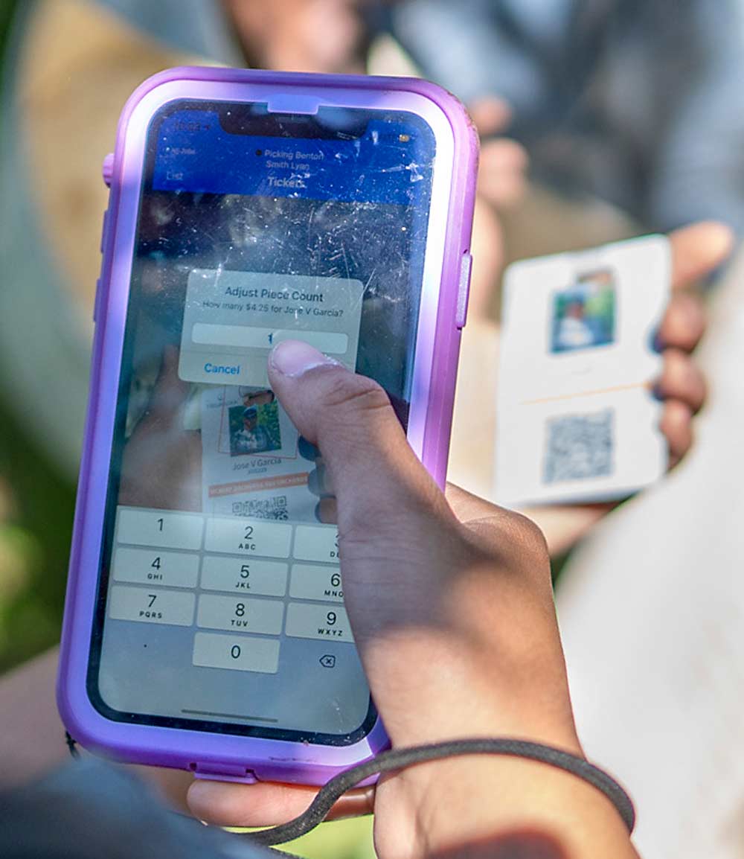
Quick one: depth of the smartphone? A rough figure will do.
=> Roughly 341 mm.
How far is the photo on badge at [585, 313] from me, looking through this camera? A rough figure will do.
=> Roughly 485 mm.
How much distance lies between the photo on badge at [585, 313] and the purple phone case at [108, 361], point to point? A rough figure will do.
=> Roughly 194 mm.
How far does the white paper badge card lie from the point of view of this shot? A rough figure will do.
=> Roughly 479 mm.
Give the depth of the purple phone case relative to the camera. A rough figure will do.
=> Roughly 343 mm.
